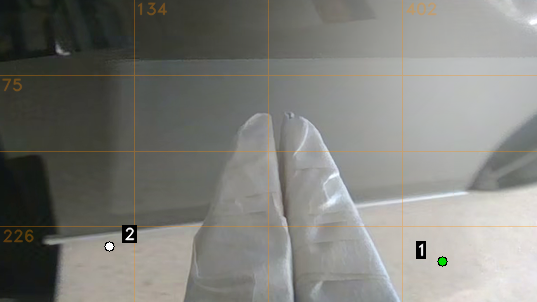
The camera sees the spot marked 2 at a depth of 13 in.
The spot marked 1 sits 16 in from the camera.
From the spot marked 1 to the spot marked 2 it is 11 in.
